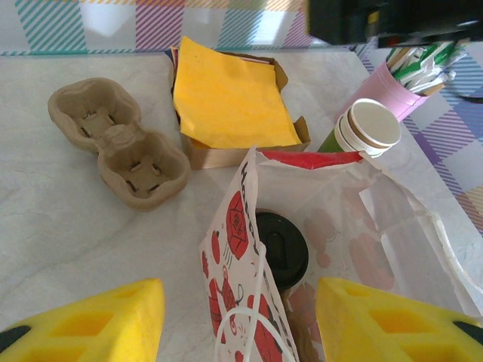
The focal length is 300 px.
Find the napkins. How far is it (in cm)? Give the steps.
Position in the image: (230, 98)
Edges: (172, 88), (285, 105)
Size in the image = sqrt((285 - 172)^2 + (105 - 88)^2) = 114 px
Real size ≈ 20.9 cm
Distance from the camera = focal length * real size / size in the image = 300 * 20.9 / 114 = 55.0 cm
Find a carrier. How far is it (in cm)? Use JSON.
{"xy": [121, 143], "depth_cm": 39.4}
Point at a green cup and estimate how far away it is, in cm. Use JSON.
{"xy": [370, 124], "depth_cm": 43.8}
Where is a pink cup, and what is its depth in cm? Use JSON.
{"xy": [396, 90], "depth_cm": 49.8}
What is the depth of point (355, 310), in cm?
6.8
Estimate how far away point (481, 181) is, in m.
0.645
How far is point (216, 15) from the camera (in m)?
0.583
